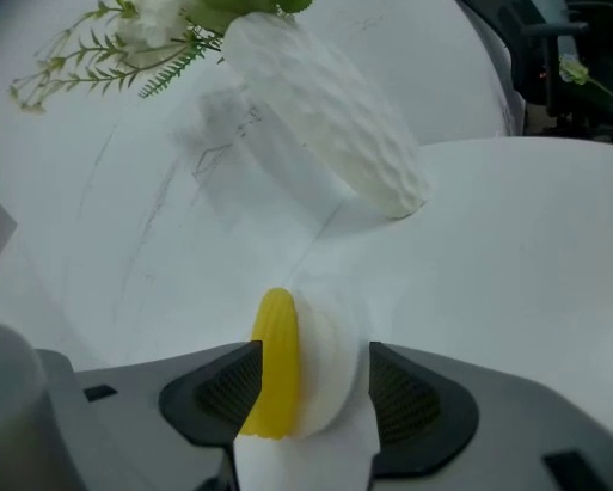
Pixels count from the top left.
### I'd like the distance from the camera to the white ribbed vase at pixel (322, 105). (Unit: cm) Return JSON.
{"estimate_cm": 10.2}

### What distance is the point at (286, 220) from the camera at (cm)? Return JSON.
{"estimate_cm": 25.5}

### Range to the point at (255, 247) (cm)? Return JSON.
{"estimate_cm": 24.9}

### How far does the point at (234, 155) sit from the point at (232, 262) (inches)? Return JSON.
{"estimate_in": 5.6}

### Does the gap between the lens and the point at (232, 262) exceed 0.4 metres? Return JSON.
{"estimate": false}

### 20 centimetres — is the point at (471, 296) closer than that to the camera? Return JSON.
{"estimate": true}

